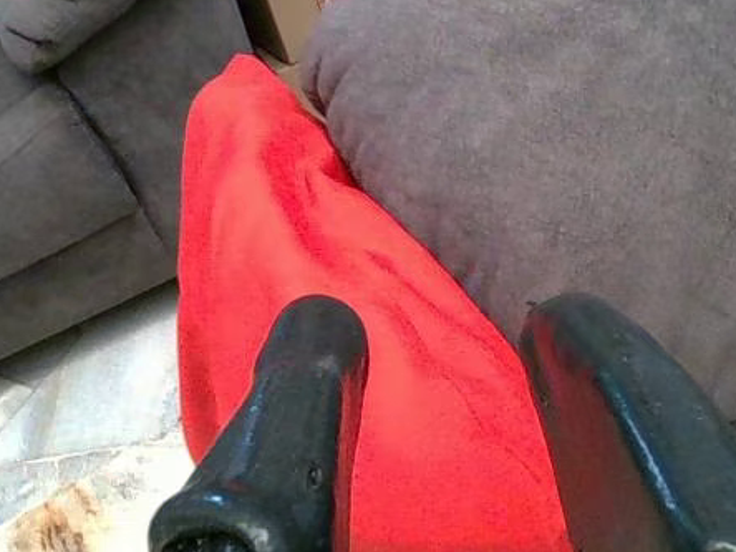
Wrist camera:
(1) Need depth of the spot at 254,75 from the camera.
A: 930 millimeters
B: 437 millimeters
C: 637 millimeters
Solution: B
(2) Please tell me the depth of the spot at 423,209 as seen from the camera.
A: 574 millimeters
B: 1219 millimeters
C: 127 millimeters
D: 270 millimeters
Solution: D
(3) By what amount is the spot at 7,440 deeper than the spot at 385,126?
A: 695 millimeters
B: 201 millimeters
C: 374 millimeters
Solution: A
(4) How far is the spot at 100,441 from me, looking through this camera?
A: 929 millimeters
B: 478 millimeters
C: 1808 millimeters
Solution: A
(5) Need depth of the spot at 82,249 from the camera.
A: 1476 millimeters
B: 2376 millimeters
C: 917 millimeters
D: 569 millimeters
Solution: C
